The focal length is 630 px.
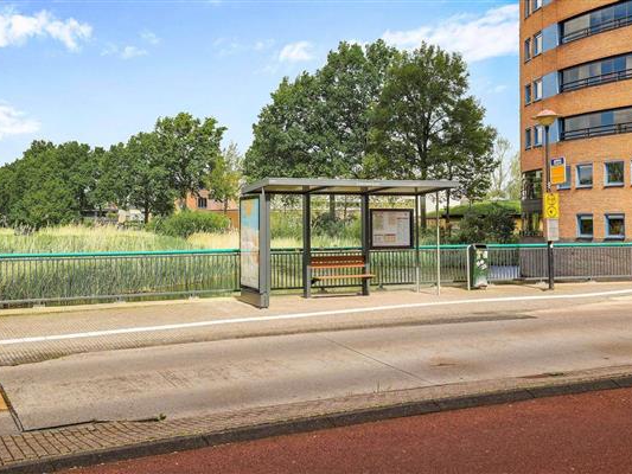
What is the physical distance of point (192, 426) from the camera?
5.37 meters

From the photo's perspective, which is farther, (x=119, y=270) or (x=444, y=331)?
(x=119, y=270)

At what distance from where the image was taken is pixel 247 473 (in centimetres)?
454

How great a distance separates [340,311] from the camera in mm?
12889

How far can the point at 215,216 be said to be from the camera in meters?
44.7

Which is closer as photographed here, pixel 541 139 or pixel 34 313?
pixel 34 313

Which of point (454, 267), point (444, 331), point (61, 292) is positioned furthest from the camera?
point (454, 267)

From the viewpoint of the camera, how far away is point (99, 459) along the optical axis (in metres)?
4.72

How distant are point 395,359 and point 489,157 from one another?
111 ft

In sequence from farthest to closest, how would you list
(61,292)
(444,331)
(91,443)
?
(61,292) → (444,331) → (91,443)

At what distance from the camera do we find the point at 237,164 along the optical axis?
206ft

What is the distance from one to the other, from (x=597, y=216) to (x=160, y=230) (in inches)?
1044

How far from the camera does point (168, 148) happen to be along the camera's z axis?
5775cm

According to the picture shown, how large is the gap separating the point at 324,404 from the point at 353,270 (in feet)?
32.7

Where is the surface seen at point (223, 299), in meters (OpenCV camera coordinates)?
(-2.14, 1.44, 14.52)

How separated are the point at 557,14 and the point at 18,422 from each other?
34.6 m

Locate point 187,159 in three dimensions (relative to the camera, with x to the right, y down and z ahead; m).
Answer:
(-12.00, -7.28, 58.72)

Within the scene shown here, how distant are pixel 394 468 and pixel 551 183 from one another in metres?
15.6

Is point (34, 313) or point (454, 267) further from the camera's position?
point (454, 267)

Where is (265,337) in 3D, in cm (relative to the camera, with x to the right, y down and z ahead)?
(-84, 164, 1031)

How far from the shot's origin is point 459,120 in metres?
37.9

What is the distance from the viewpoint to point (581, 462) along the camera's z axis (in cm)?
478

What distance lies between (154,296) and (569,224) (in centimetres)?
2475
